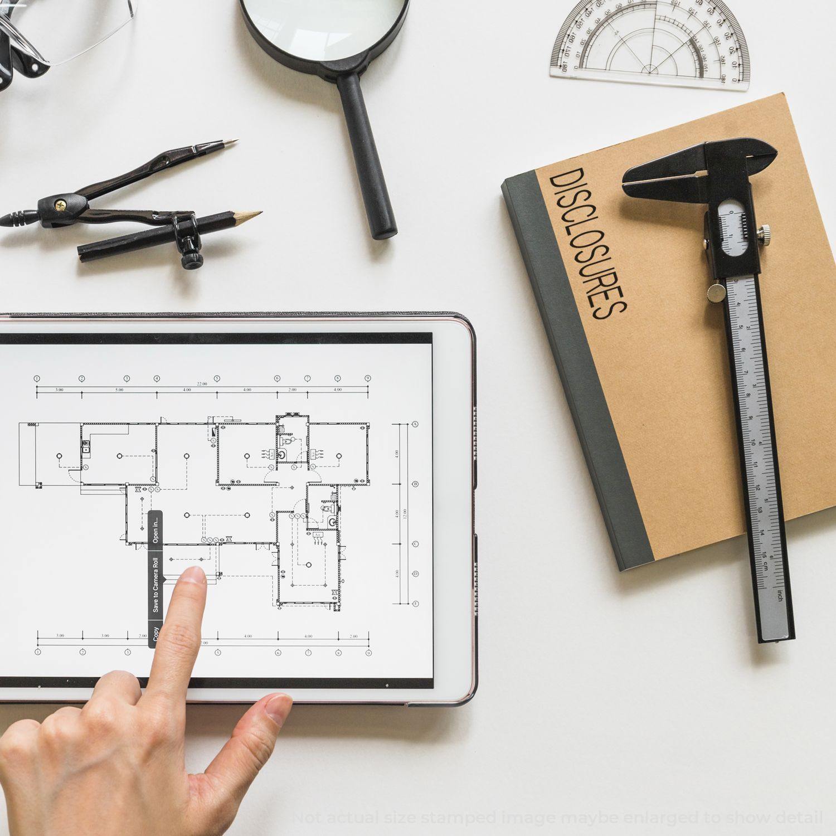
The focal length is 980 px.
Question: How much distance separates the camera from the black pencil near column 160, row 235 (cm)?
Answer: It's 44.1 cm away.

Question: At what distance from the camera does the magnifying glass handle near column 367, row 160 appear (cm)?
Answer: It's roughly 44.1 cm from the lens.

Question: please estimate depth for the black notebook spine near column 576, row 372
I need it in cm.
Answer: Maybe 44.8 cm.

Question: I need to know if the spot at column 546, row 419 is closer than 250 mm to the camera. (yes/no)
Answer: No

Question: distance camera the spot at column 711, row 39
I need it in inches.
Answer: 18.0 in, roughly.

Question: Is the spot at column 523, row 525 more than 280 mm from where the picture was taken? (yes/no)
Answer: Yes

